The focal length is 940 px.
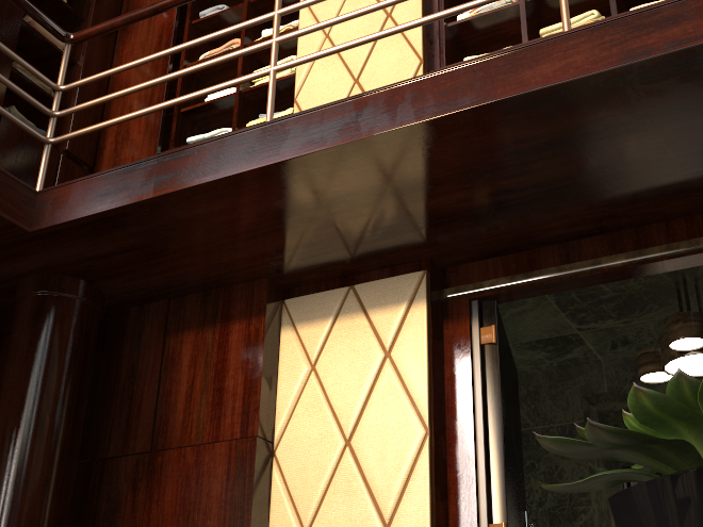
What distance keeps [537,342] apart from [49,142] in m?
2.28

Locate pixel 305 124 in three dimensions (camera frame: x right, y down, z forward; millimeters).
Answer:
(-139, -422, 2861)

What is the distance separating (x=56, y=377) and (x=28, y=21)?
1.92 m

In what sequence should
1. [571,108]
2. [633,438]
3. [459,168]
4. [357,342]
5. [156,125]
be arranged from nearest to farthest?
1. [633,438]
2. [571,108]
3. [459,168]
4. [357,342]
5. [156,125]

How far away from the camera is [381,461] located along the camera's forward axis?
3105 millimetres

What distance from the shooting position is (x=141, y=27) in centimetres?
483

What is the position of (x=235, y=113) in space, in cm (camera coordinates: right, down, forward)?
(-53, -69, 433)

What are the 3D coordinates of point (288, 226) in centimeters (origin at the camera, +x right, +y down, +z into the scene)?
(-21, -13, 320)

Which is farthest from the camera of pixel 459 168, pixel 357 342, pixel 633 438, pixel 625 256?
pixel 357 342

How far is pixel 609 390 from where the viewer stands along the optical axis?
448cm

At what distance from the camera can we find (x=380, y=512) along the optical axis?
120 inches

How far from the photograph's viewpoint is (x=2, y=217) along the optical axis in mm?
3188

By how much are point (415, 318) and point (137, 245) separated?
3.30 feet

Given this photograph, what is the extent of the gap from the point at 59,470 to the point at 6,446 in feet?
0.63

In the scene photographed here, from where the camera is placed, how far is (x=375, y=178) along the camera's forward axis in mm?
2911

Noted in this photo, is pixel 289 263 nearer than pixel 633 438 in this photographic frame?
No

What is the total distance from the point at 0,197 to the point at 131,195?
1.51 ft

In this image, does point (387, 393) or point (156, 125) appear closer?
point (387, 393)

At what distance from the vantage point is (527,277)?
3.25m

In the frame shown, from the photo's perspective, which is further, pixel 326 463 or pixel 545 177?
pixel 326 463

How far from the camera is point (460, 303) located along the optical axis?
336cm

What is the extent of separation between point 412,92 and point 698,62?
0.78m

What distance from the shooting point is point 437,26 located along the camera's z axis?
3.94m
